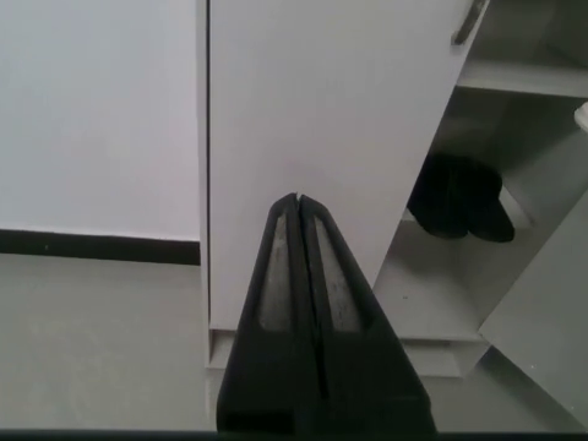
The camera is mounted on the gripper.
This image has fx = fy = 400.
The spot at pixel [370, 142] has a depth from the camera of 42.3 centimetres.
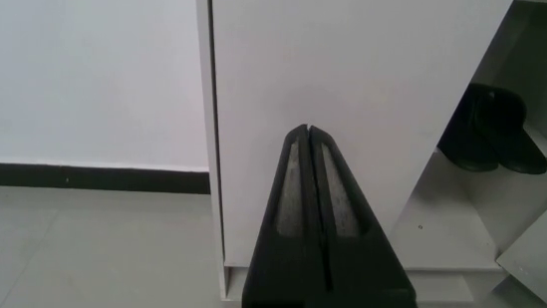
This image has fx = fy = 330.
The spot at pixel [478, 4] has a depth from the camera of 24.2 centimetres.
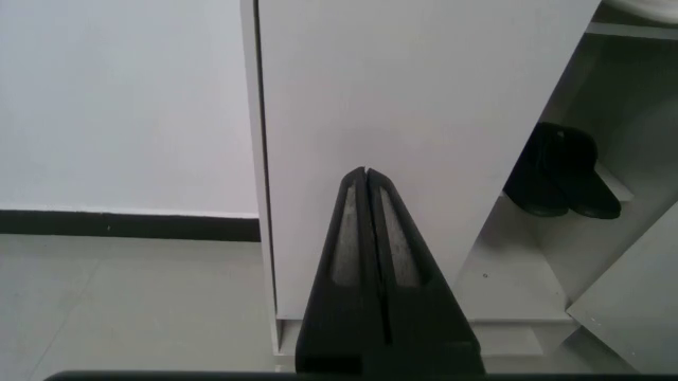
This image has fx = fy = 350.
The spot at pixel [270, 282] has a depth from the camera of 41.1 centimetres.
